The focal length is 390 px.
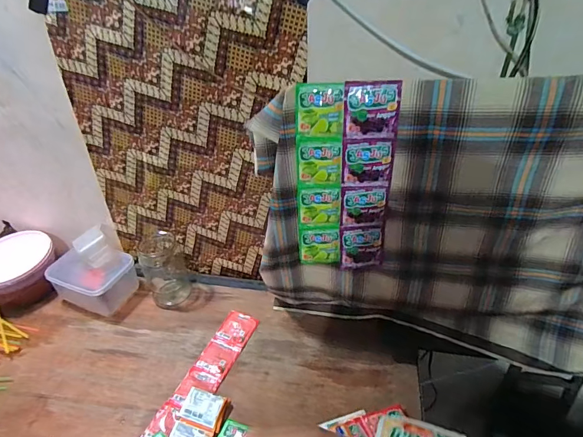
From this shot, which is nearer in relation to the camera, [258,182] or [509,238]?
[509,238]

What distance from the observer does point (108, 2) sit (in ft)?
2.091

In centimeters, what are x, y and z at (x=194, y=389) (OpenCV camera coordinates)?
(-17.9, 31.3, 70.3)

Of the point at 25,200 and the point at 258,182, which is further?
the point at 25,200

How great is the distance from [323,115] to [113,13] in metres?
0.413

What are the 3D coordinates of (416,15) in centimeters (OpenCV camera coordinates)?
(17.6, -28.9, 57.7)

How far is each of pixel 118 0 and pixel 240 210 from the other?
17.27 inches

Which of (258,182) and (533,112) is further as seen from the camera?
(258,182)

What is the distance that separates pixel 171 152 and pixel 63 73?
251mm

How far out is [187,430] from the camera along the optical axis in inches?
25.83

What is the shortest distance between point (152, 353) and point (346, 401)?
1.351 ft

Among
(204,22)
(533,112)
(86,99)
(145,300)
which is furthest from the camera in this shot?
(145,300)

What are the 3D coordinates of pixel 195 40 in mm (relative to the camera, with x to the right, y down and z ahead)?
(-162, -296, 643)

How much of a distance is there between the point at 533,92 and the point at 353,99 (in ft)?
0.689

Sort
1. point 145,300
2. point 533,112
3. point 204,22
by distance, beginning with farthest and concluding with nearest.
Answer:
point 145,300 > point 204,22 > point 533,112

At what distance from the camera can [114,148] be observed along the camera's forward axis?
805 mm

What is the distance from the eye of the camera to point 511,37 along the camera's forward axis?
56.9 cm

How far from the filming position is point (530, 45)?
564 millimetres

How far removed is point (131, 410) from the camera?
0.700 m

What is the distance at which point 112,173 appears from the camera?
0.845m

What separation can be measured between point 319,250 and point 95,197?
0.587 m

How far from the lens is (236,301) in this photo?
92.1 cm

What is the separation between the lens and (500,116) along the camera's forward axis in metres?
0.517
